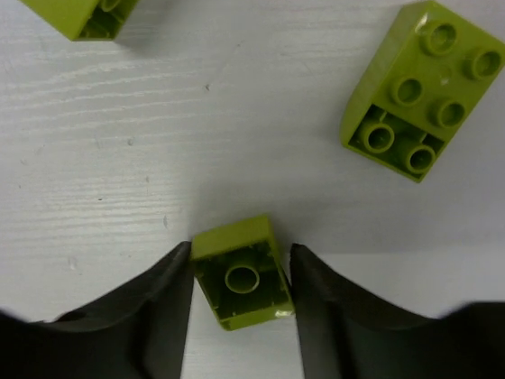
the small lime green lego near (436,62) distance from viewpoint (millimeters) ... 103
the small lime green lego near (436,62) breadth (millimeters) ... 34
